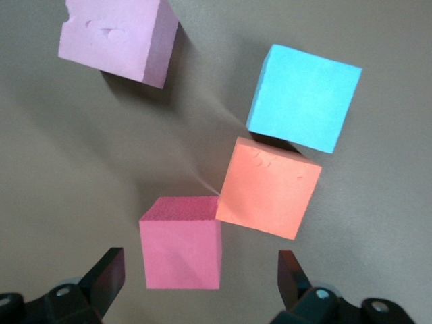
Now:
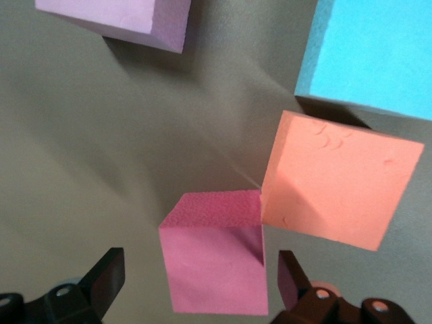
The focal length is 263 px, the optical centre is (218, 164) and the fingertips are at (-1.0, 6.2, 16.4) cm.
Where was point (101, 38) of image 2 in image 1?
[99, 71]
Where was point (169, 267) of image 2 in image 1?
[145, 251]
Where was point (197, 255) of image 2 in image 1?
[167, 242]
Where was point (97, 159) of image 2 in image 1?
[88, 165]
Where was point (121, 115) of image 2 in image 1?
[111, 132]
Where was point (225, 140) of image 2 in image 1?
[193, 157]
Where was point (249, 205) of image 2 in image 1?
[208, 207]
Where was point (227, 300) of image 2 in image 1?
[188, 277]
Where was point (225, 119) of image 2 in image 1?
[194, 141]
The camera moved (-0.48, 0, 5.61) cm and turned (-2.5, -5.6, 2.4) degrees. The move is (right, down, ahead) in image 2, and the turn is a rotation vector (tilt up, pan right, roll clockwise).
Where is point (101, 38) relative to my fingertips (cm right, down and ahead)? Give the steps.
Same point in image 1: (99, 71)
Lens distortion: small
Corrected for the turn = (99, 71) rotated by (2.5, 5.6, -2.4) degrees = (123, 66)
Parallax in y = 66 - 38 = 28 px
Pixels from centre = 66 - 164 = -98 px
Depth = (focal length * move down - pixels from centre * move ahead) / parallax = (263 * 0 - (-98) * 5.61) / 28 = (0 - (-549.78)) / 28 = 549.78 / 28 = 19.6 cm
Right of the camera ~ -8.8 cm
Down from the camera ~ -9.6 cm
Offset = (right, down, depth) - fingertips = (-8.8, -9.6, 19.6) - (-1.0, 6.2, 16.4) = (-7.8, -15.8, 3.2) cm
Between the fingers? no
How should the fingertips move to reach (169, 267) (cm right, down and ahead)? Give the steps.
Same point in image 1: (145, 251)
Lens distortion: small
Corrected for the turn = (145, 251) rotated by (2.5, 5.6, -2.4) degrees = (176, 239)
Parallax in y = 239 - 267 = -28 px
Pixels from centre = 239 - 164 = 75 px
Depth = (focal length * move down - pixels from centre * move ahead) / parallax = (263 * 0 - 75 * 5.61) / (-28) = (0 - 420.75) / (-28) = -420.75 / (-28) = 15.0 cm
Right of the camera = (x - centre x) * depth / focal length = (169 - 218) * 15.0 / 263 = -2.8 cm
Down from the camera = (y - centre y) * depth / focal length = (267 - 164) * 15.0 / 263 = 5.9 cm
Offset = (right, down, depth) - fingertips = (-2.8, 5.9, 15.0) - (-1.0, 6.2, 16.4) = (-1.8, -0.3, -1.4) cm
Between the fingers? yes
